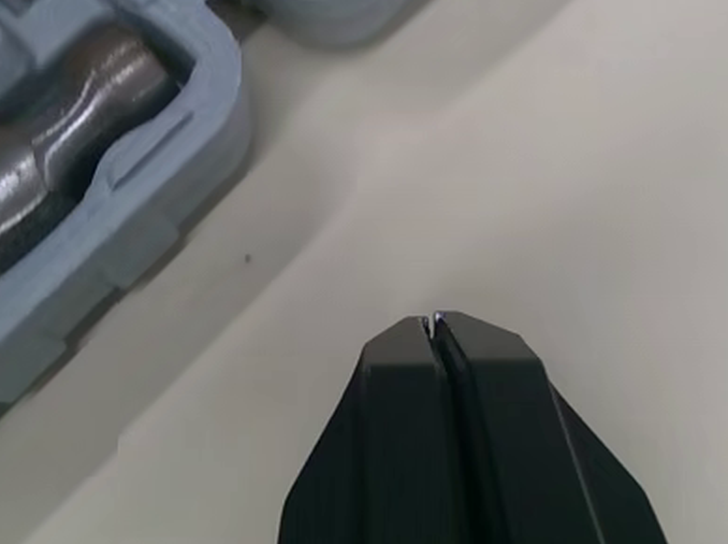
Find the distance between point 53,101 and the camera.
0.118 meters

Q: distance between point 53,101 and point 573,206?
0.085 meters

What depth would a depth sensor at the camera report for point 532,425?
0.068 meters

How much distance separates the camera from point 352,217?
0.121 meters

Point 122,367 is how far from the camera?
0.119 meters

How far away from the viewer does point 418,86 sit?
0.126 meters

